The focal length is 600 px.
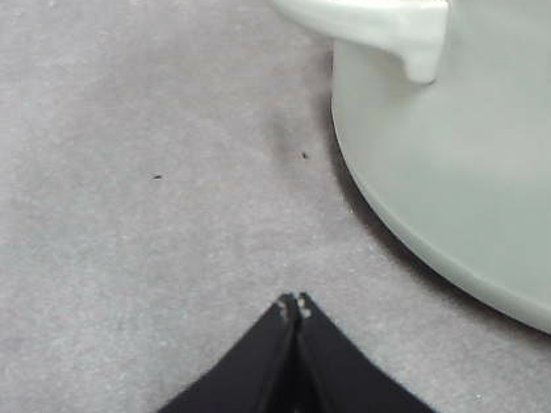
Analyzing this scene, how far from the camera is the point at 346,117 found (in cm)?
23.3

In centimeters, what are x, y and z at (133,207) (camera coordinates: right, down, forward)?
(-6.6, 0.0, 27.9)

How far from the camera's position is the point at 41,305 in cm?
24.3

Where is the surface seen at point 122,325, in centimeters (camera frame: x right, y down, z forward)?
(-5.9, 4.6, 23.4)

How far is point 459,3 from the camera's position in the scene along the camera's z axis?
146mm

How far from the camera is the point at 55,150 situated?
0.313m

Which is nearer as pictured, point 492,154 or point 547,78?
point 547,78

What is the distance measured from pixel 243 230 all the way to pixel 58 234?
0.083 m

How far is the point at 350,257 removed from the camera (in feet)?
0.816

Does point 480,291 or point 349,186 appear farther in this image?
point 349,186

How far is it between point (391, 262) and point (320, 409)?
0.529ft

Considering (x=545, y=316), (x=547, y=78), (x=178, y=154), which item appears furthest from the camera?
(x=178, y=154)

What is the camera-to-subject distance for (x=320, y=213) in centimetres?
26.8

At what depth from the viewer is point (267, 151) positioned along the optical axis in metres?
0.300

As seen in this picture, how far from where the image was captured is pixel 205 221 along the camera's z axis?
27.0cm

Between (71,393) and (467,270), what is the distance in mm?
144

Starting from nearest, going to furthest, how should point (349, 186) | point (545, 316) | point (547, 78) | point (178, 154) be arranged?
point (547, 78)
point (545, 316)
point (349, 186)
point (178, 154)

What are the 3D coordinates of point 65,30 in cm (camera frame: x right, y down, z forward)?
(-14.0, -11.8, 40.3)

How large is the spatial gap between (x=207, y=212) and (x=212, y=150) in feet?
0.143

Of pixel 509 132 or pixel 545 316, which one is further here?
pixel 545 316

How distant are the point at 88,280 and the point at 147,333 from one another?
0.128 feet

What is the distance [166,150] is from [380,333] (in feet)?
0.485

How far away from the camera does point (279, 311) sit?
0.120m
